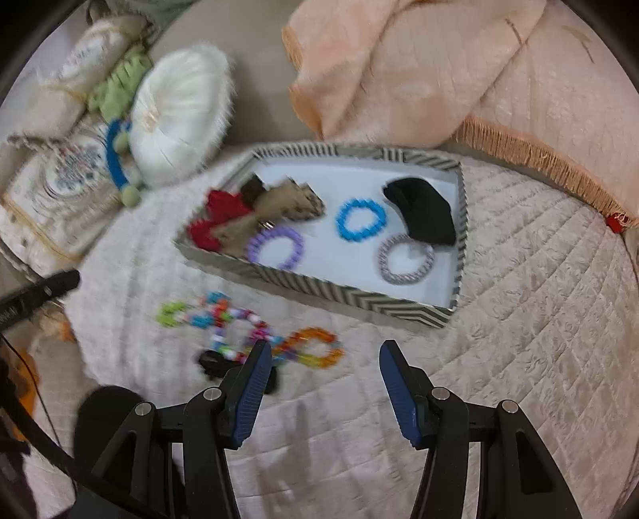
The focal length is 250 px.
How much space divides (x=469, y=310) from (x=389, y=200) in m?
0.157

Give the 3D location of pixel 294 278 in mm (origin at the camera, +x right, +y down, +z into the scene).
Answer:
(-23, -5, 210)

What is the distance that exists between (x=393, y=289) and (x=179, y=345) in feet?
0.740

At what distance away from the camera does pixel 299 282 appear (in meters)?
0.213

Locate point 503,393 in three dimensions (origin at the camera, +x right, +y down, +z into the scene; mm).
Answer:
(147, 88, 145)

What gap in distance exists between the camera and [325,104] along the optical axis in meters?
0.360

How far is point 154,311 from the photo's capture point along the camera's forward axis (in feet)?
0.858

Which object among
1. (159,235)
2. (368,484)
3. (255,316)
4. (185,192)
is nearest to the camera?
(368,484)

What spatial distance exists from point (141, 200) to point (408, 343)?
2.246 feet

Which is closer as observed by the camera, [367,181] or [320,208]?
[320,208]

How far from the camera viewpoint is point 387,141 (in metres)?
0.358

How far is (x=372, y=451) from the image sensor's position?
5.68 inches

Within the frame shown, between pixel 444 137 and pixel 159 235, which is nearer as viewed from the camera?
pixel 444 137

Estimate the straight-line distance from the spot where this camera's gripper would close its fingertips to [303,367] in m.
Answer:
0.074

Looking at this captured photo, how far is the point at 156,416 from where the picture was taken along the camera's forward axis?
60mm

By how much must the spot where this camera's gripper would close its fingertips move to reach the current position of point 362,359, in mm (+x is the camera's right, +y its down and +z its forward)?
(32, 25, 61)

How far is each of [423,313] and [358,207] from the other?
16.1 cm

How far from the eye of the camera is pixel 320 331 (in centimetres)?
20.6

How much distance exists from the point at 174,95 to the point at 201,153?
168 mm

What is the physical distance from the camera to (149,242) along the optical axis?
0.361m

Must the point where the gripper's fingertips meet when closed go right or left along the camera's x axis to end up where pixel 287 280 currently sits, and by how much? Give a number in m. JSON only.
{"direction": "left", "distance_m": 0.032}

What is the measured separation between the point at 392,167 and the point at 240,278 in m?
0.252

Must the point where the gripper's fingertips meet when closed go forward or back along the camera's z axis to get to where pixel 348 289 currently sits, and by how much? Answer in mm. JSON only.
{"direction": "forward", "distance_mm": 60}

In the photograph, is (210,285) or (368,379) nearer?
(368,379)

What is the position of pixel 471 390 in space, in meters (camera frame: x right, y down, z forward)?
(0.117, 0.084, 0.154)

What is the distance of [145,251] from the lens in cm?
34.7

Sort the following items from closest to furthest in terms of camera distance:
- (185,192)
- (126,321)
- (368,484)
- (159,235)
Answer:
(368,484), (126,321), (159,235), (185,192)
